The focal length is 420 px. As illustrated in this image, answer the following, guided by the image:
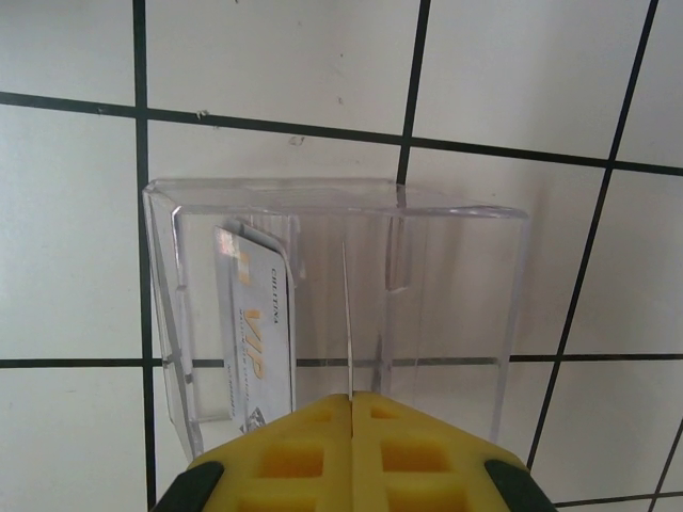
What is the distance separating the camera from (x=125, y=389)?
17.8cm

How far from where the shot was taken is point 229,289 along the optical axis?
6.49 inches

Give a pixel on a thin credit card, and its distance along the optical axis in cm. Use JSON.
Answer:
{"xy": [348, 320], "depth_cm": 18.3}

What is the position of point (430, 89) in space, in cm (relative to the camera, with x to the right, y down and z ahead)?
(3.6, -6.8, 16.7)

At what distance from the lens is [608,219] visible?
20.1cm

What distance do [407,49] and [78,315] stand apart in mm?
165

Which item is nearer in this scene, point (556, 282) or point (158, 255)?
point (158, 255)

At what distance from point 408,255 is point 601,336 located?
4.89 inches

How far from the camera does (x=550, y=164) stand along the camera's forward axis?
0.186 meters

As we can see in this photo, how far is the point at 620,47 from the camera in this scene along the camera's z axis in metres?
0.177

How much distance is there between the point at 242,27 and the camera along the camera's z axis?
14.8cm

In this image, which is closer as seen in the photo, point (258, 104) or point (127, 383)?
point (258, 104)

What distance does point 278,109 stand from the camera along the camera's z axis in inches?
6.21

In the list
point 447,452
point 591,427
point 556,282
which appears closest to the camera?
point 447,452

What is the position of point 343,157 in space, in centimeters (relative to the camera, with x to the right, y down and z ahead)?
(0.1, -4.1, 16.8)

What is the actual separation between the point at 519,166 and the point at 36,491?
25.5 cm

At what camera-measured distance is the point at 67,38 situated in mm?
139

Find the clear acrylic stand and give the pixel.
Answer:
(459, 277)

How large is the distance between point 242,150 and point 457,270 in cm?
10.6
